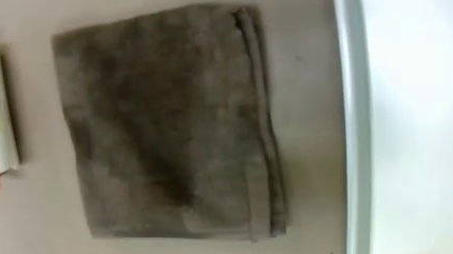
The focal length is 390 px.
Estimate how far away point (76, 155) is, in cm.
30.1
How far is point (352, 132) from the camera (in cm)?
20.8
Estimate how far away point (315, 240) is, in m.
0.26
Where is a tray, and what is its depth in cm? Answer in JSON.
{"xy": [431, 111], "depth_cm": 21.1}
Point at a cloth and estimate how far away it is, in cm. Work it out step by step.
Location: (166, 122)
Edge pixels: (154, 13), (186, 237)
Span in pixels = sqrt((186 - 154)^2 + (237 - 13)^2) = 226 px
Actual span ≈ 16.0 cm
Distance from the camera = focal length * actual span / span in pixels = 390 * 16.0 / 226 = 27.6 cm
